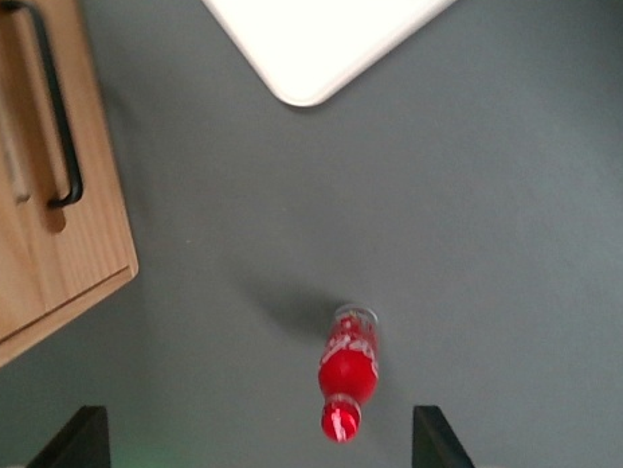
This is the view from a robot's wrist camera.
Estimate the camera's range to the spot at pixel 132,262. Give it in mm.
570 mm
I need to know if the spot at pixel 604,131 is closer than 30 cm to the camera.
no
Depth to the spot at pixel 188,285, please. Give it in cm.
58.0 cm
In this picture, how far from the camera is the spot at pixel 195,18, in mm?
513 mm
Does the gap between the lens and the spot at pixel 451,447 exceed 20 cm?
no
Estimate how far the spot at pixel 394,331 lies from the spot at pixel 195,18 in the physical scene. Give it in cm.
38.4 cm
